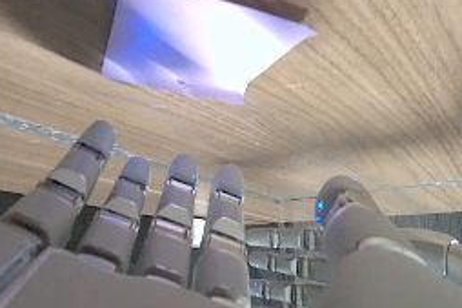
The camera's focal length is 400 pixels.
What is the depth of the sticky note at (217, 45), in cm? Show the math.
Real size ≈ 7.5 cm
Edges: (112, 18), (274, 61)
Size in pixels = √((274 - 112)² + (61 - 18)²) = 168 px
Depth = focal length × real size / size in pixels = 400 × 7.5 / 168 = 17.9 cm
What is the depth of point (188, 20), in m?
0.162
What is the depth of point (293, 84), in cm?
21.1
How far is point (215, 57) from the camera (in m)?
0.188
